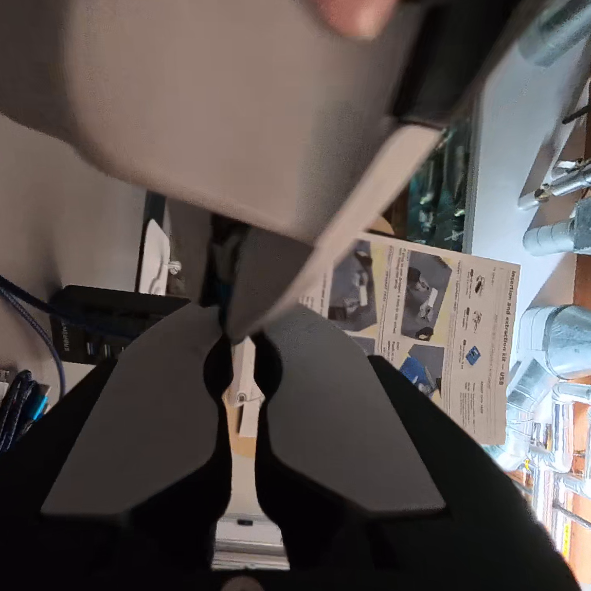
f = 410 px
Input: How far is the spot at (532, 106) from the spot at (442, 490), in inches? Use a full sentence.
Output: The straight-line distance between the spot at (532, 106) and the spot at (442, 490) is 149.2 in.
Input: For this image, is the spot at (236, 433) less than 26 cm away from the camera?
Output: no
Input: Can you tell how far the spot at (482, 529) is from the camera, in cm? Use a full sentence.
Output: The distance between the lens and the spot at (482, 529) is 6.4 cm.
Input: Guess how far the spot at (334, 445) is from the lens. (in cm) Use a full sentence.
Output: The camera is separated from the spot at (334, 445) by 7.5 cm.
